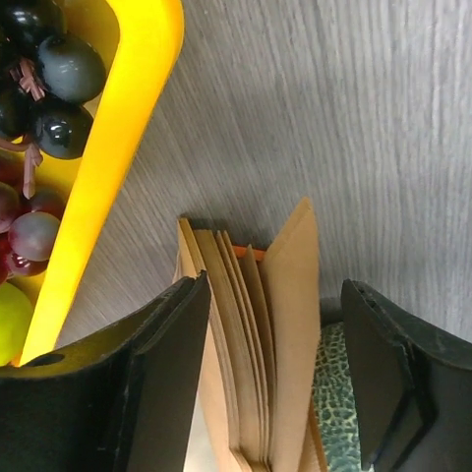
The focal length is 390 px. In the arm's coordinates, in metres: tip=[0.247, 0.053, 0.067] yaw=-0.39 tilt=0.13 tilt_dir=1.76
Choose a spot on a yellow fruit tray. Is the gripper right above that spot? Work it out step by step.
Yellow fruit tray: at (137, 34)
Going straight down, the gripper lands at: (283, 195)
Error right in the picture ≈ -0.030 m
Error up in the picture ≈ 0.091 m
Picture right, in the arm's axes = (cos(yaw), sin(yaw)) = (cos(-0.39), sin(-0.39)) = (0.925, -0.380)
Picture up, in the arm's axes = (-sin(yaw), cos(yaw)) = (0.380, 0.925)
Move = error right · picture right + error up · picture up = -0.030 · (0.925, -0.380) + 0.091 · (0.380, 0.925) = (0.007, 0.096) m
Goal = tip + move = (0.247, 0.053) + (0.007, 0.096) = (0.254, 0.149) m
Length of the move = √(0.007² + 0.096²) = 0.096 m
Lined up (within 0.02 m)? 0.096 ≥ 0.02, so no
